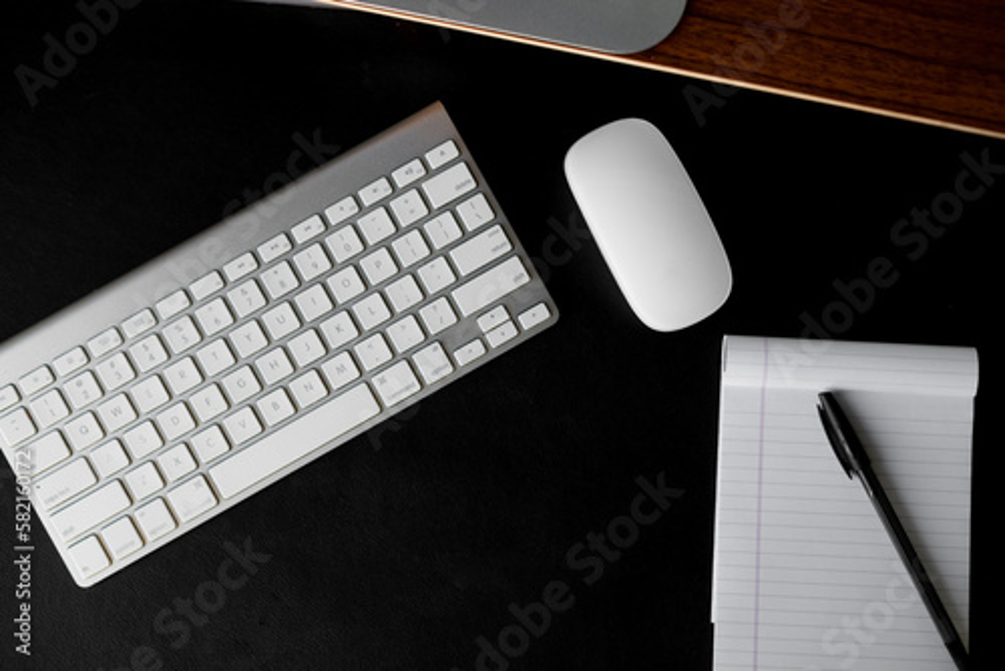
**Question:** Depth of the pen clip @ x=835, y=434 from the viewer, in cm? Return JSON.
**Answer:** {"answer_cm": 83.4}

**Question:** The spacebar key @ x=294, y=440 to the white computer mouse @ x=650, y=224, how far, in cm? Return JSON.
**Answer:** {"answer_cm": 21.1}

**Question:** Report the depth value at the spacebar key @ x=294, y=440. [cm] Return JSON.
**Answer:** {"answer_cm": 82.6}

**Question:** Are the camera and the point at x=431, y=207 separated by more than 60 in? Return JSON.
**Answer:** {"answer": false}

